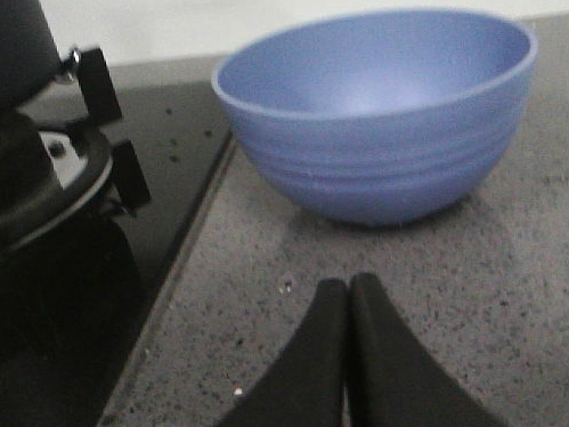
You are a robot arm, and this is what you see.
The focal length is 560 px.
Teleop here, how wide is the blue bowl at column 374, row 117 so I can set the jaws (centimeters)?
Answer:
12.0
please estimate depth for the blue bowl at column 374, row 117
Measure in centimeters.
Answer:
19.5
